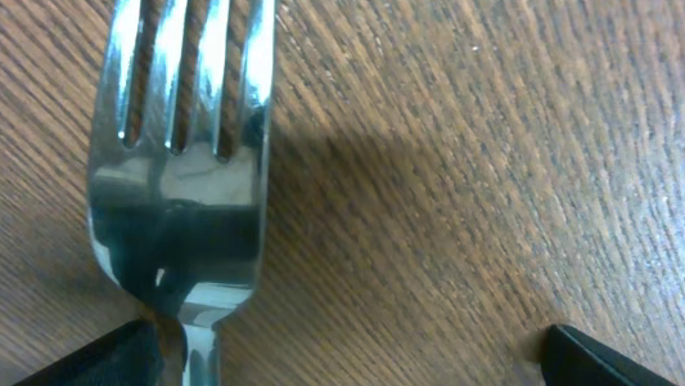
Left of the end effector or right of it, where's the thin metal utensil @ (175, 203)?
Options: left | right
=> left
